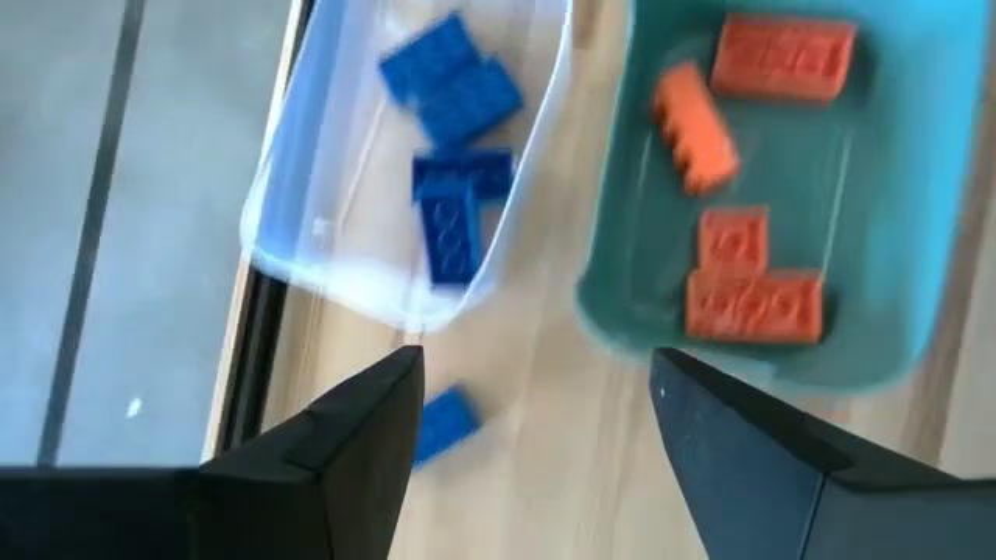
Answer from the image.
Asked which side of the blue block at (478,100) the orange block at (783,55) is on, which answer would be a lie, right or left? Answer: left
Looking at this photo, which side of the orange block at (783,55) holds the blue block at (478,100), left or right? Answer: left
